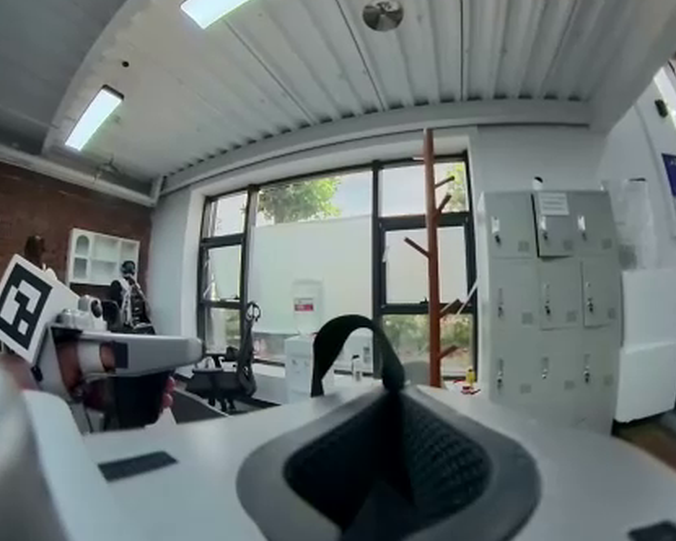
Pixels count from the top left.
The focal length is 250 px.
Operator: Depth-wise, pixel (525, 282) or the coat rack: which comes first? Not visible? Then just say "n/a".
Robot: coat rack
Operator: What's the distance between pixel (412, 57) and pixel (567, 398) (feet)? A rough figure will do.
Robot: 9
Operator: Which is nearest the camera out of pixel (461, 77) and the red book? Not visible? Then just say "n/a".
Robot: n/a
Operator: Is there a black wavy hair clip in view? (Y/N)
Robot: N
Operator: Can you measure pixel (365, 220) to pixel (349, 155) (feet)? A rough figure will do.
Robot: 2
